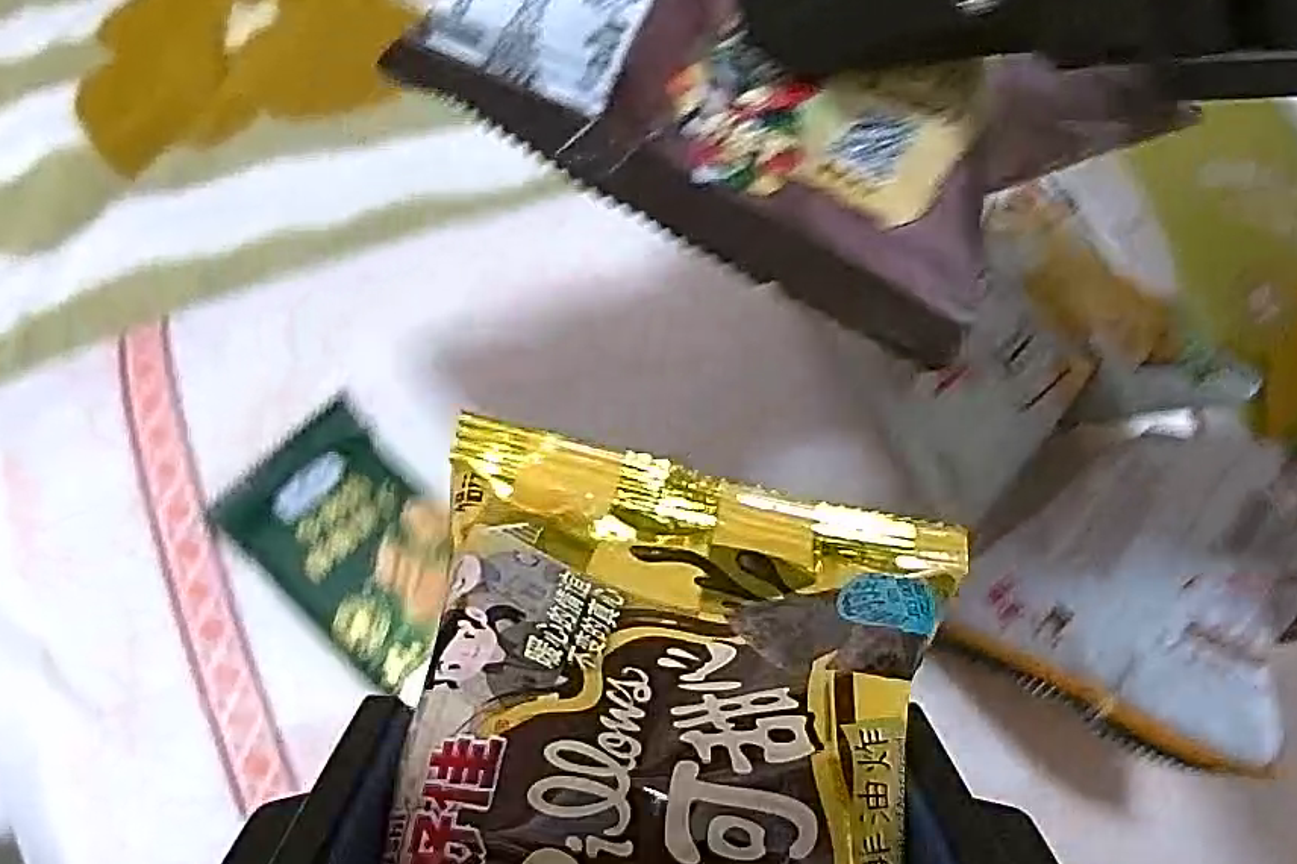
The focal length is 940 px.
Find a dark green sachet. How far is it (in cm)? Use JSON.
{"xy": [328, 541], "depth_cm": 23.5}
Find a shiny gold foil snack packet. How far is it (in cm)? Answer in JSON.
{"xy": [644, 767], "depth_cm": 10.0}
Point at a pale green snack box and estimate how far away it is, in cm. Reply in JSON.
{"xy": [1250, 282], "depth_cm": 27.3}
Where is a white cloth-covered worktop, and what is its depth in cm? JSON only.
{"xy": [114, 616], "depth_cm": 22.0}
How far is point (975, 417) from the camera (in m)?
0.251
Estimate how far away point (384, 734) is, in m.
0.103
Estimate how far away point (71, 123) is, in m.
0.476
